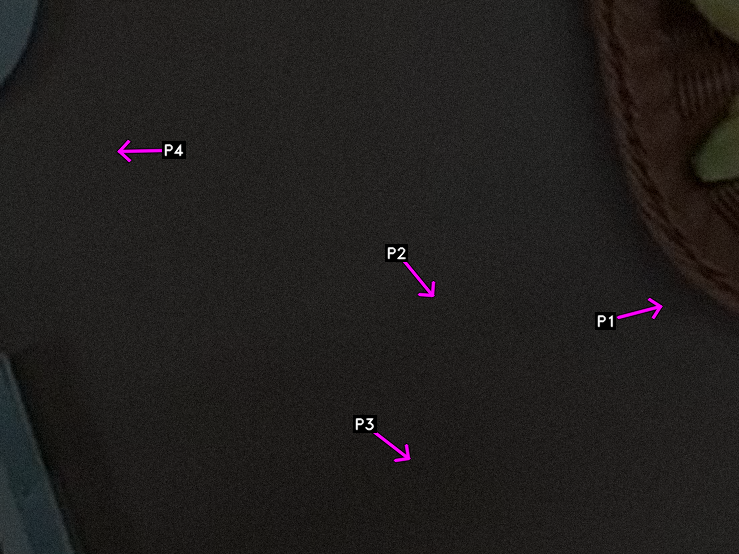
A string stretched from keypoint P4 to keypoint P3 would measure 259 mm.
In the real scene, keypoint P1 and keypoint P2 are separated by 137 mm, point to point.
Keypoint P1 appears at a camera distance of 608 mm.
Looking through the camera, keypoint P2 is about 631 mm away.
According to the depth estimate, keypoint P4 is 652 mm from the camera.
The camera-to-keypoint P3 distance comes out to 646 mm.
